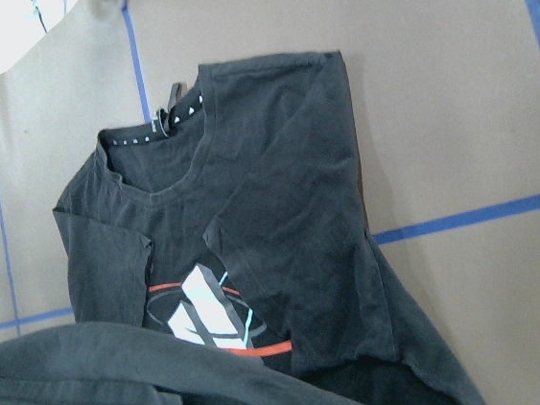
The distance from the camera to the point at x=68, y=27 minus the distance to the point at x=228, y=308 comes out to 168 millimetres.
The point at x=460, y=159 lies at roughly 332 millimetres from the camera.
From the viewpoint of this photo, the point at x=351, y=107 is 380 millimetres away.
The picture puts the point at x=54, y=171 at a depth of 650 millimetres.
